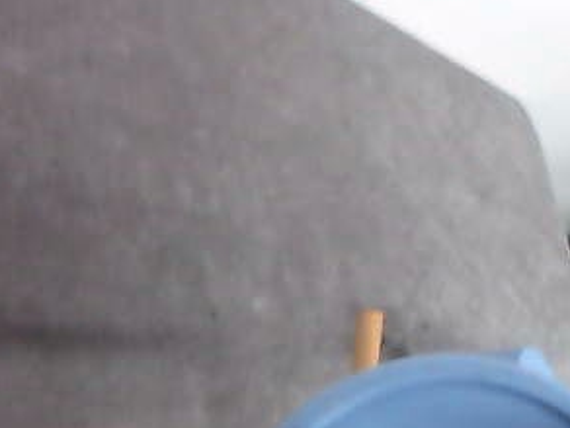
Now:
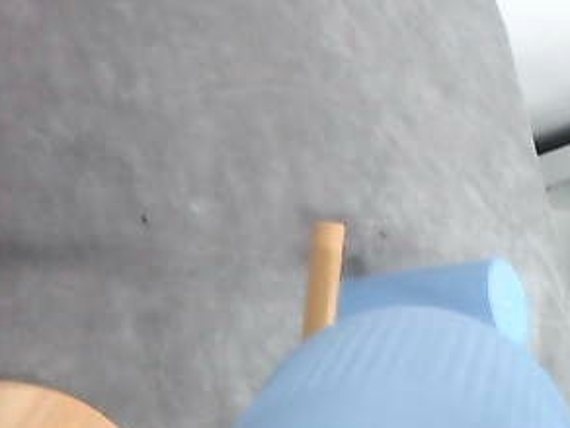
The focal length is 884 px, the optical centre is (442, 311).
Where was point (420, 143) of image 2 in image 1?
[459, 244]
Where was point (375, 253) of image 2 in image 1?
[417, 343]
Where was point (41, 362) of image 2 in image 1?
out of view
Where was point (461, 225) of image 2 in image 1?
[498, 319]
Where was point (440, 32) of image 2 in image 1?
[477, 144]
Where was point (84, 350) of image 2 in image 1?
out of view
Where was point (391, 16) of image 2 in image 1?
[432, 132]
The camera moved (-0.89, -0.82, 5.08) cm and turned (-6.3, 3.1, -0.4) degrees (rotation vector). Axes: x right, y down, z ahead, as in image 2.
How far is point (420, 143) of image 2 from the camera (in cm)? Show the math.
Match in image 1: (459, 244)
Lens distortion: small
With the camera's turn undone = (459, 244) rotated by (6.3, -3.1, 0.4) degrees = (412, 145)
Shift in x = 412 - 420 = -8 px, too small to triangulate
Depth ≈ 71.8 cm
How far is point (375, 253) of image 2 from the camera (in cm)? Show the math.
Match in image 1: (417, 343)
Lens distortion: small
With the camera's turn undone = (417, 343) rotated by (6.3, -3.1, 0.4) degrees = (369, 245)
Shift in y = 245 - 253 = -8 px, too small to triangulate
Depth ≈ 61.4 cm
